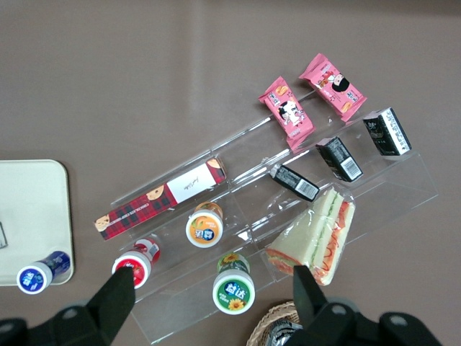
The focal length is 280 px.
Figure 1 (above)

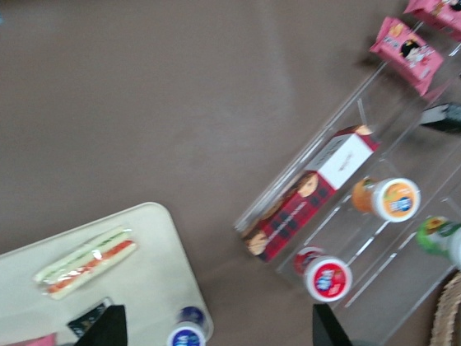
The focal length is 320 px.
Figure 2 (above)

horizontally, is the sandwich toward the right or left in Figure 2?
left
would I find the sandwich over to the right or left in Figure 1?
right
